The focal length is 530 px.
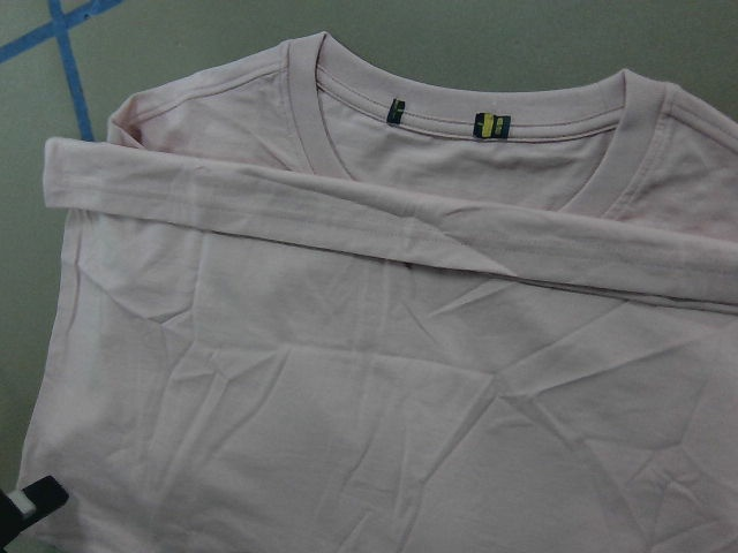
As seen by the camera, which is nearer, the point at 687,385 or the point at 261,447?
the point at 687,385

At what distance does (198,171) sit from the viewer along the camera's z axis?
0.31 metres

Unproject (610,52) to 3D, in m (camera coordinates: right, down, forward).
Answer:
(0.113, -0.105, 0.251)

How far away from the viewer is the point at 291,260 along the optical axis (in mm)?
304

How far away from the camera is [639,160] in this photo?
0.25 metres

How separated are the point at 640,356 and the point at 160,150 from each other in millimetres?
293

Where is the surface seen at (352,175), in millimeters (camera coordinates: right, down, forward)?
(-10, -54, 292)

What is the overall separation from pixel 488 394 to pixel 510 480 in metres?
0.05

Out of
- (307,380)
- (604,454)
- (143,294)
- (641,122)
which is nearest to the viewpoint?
(641,122)

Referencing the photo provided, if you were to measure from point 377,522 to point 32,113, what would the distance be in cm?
34.2

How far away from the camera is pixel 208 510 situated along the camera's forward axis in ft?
1.09

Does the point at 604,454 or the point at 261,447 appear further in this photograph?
the point at 261,447

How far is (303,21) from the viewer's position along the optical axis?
0.965 ft

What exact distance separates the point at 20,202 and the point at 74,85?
9.0 cm

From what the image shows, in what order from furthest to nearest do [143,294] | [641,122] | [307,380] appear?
[143,294] → [307,380] → [641,122]

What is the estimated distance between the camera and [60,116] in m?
0.35

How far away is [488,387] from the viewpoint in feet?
0.92

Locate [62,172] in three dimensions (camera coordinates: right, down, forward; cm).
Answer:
(-19.7, -6.6, 34.0)

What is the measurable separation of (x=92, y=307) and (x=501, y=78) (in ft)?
0.94

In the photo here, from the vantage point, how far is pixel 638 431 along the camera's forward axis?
0.866 feet

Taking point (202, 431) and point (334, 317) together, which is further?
point (202, 431)

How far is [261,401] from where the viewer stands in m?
0.32

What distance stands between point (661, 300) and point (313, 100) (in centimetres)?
20.6
